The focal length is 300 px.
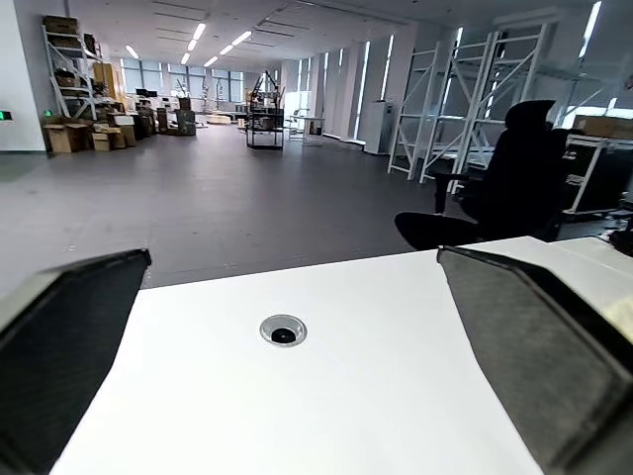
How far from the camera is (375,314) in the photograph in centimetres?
45.6

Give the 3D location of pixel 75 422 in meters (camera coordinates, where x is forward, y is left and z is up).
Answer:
(0.064, 0.052, -0.036)

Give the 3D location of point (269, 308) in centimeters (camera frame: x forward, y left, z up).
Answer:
(43.9, 7.0, -8.3)

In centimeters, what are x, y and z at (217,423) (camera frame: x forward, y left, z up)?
(27.6, 9.2, -15.7)

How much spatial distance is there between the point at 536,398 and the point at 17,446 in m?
0.093

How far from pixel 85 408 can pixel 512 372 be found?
97 mm

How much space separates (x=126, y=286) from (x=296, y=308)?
368 millimetres

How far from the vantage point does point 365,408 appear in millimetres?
303

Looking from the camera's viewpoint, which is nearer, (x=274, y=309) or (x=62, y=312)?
(x=62, y=312)

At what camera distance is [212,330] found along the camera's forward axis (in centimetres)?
38.5

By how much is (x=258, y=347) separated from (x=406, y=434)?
18.5cm

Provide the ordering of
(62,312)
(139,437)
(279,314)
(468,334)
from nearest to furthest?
(62,312) < (468,334) < (139,437) < (279,314)

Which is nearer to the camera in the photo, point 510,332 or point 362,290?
point 510,332

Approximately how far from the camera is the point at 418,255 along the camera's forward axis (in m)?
0.682

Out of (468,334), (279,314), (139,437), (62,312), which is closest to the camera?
(62,312)

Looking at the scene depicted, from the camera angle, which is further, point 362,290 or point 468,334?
point 362,290

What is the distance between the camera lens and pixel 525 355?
0.202 feet

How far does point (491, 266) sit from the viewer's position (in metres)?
0.072

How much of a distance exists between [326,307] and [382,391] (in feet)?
0.517

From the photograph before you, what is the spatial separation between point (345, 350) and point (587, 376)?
34.7 cm

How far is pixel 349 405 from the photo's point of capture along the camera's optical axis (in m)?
0.305

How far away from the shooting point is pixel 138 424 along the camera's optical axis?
0.884 ft

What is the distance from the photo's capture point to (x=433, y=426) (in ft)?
0.959
